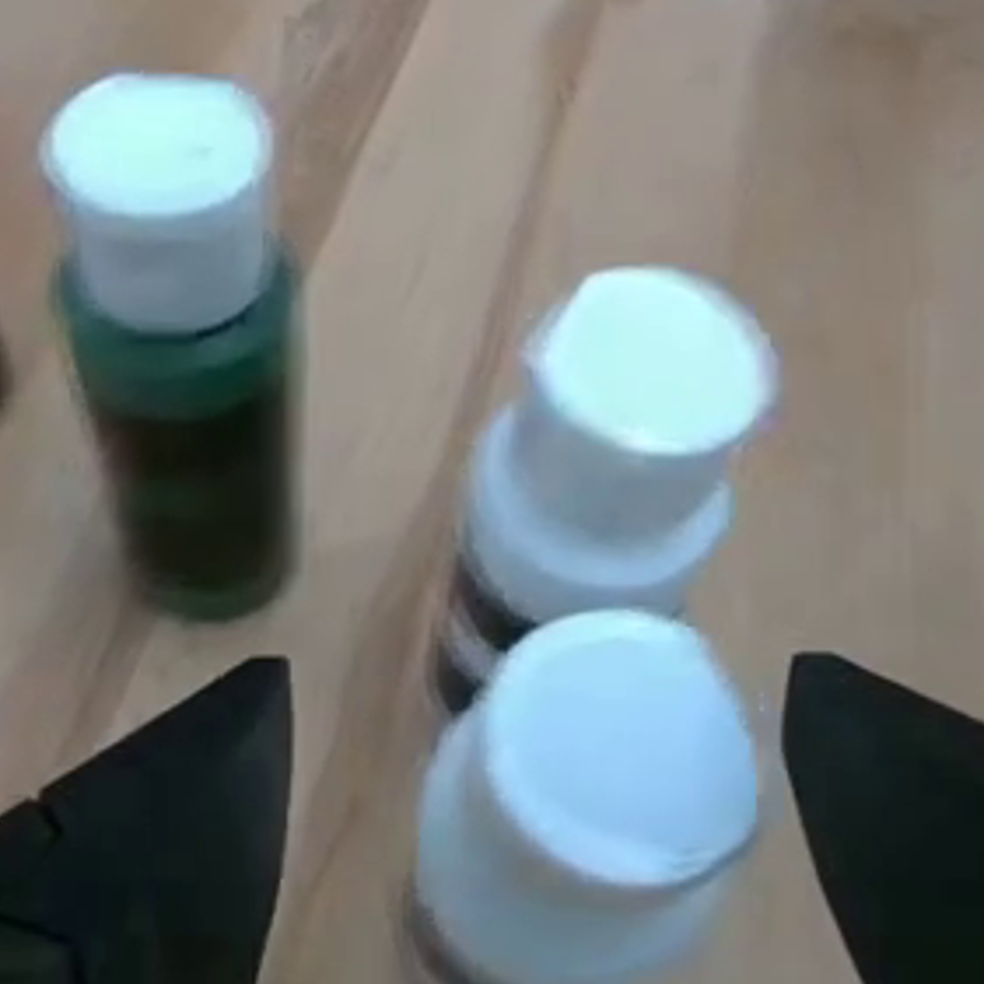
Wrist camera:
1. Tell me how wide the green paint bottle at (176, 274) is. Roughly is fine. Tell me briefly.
0.03 meters or so.
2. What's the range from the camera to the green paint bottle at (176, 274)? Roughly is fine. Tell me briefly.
Depth: 0.14 meters.
